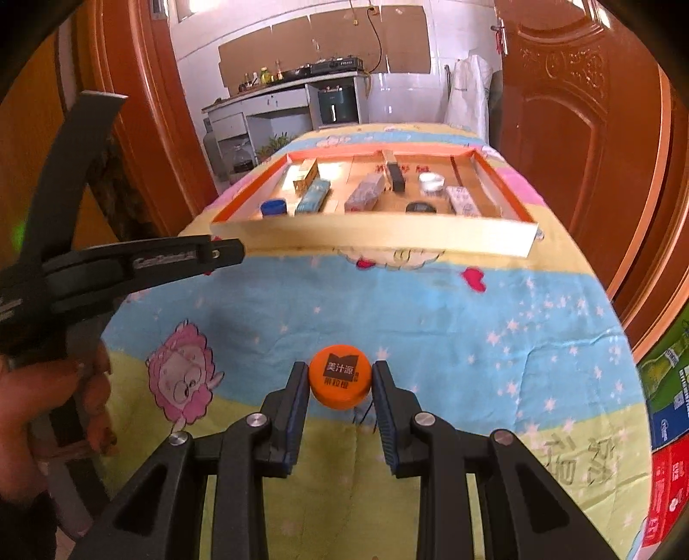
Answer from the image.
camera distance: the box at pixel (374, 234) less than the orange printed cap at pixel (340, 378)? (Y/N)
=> N.
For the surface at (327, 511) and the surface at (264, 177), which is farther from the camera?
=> The surface at (264, 177).
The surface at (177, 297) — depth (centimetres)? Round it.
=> 21 cm.
